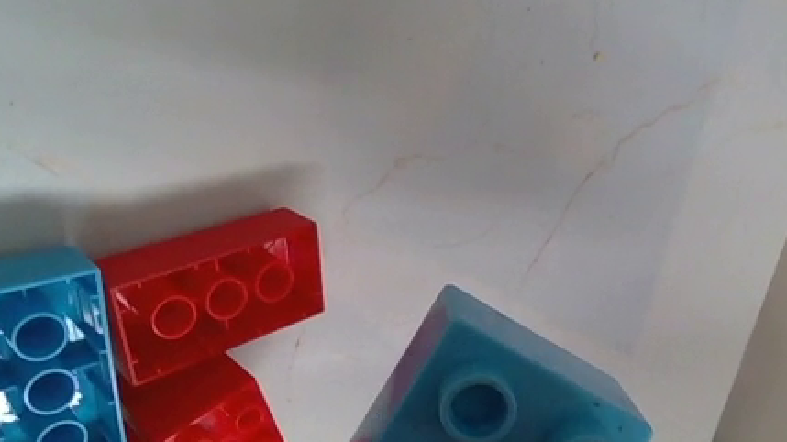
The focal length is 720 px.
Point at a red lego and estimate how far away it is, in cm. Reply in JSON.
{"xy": [191, 296], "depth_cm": 20.4}
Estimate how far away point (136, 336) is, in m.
0.20
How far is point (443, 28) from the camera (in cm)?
25.7
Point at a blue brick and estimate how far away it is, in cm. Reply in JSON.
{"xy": [28, 312], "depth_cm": 17.4}
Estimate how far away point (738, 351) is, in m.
0.58
